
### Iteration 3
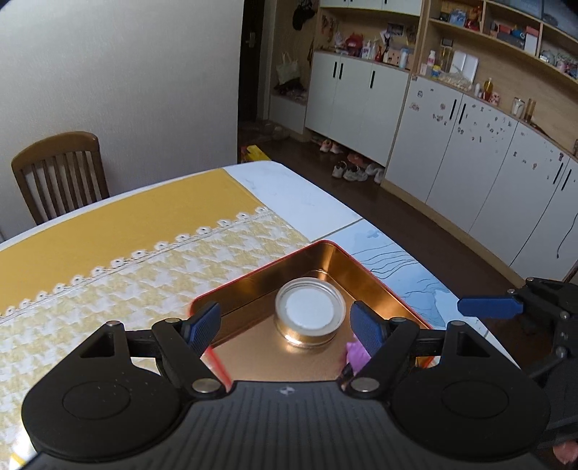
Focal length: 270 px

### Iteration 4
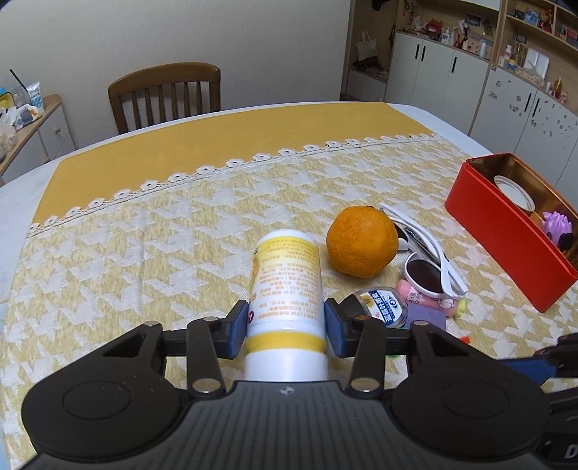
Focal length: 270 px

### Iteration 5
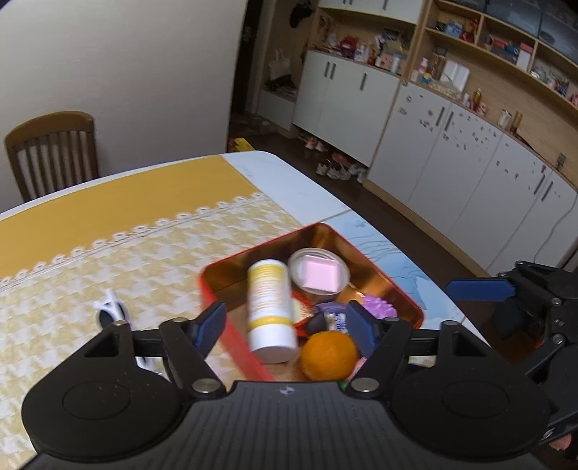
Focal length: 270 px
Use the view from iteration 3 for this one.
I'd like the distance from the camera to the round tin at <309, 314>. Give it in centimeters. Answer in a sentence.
In camera coordinates, the round tin at <309, 314> has a depth of 27.4 centimeters.
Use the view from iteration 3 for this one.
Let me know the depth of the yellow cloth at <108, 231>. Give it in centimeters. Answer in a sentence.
Seen from the camera, the yellow cloth at <108, 231> lies at a depth of 37.2 centimeters.
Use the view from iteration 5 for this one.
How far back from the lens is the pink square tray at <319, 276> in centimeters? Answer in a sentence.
The pink square tray at <319, 276> has a depth from the camera of 31.7 centimeters.
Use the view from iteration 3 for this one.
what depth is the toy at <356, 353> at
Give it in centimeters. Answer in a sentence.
Measured from the camera, the toy at <356, 353> is 23.6 centimeters away.
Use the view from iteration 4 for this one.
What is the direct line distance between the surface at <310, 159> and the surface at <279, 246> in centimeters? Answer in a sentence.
The direct distance between the surface at <310, 159> and the surface at <279, 246> works out to 19.9 centimeters.
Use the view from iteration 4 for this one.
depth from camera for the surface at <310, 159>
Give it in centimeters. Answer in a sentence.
The camera sees the surface at <310, 159> at a depth of 32.3 centimeters.
